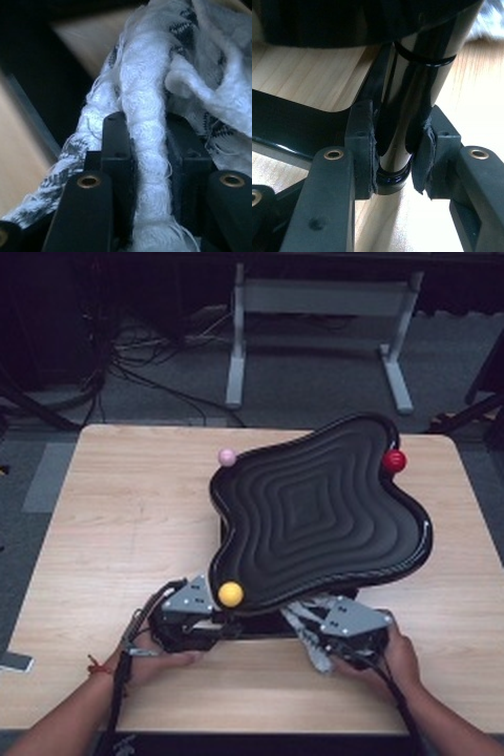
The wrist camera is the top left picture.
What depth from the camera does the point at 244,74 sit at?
3.71 inches

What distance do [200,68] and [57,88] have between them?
0.243ft

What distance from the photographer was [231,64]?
94 mm

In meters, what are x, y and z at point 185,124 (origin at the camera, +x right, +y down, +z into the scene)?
(0.019, -0.001, 0.091)

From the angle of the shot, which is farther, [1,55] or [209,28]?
[1,55]

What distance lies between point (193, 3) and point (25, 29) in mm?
97

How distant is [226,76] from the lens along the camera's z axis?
0.304ft

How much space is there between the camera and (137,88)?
0.092 meters

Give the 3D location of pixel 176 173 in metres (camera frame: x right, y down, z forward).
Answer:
(0.013, 0.013, 0.077)

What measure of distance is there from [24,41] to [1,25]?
1.6 cm

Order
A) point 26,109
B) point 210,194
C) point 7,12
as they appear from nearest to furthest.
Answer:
point 210,194
point 26,109
point 7,12

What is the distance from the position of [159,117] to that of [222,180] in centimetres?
2.8

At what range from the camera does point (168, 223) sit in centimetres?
7.5

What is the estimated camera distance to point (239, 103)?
0.295ft

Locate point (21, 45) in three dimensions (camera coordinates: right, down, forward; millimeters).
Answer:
(-57, -44, 152)

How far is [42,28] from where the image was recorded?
0.536 ft

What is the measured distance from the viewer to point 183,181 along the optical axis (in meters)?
0.074

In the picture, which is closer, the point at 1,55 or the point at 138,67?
the point at 138,67

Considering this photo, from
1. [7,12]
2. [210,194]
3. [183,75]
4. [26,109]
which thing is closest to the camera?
[210,194]

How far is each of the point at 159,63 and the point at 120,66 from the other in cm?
1.5

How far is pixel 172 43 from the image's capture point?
0.328 ft

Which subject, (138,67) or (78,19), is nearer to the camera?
(138,67)

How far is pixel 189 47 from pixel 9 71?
0.089m
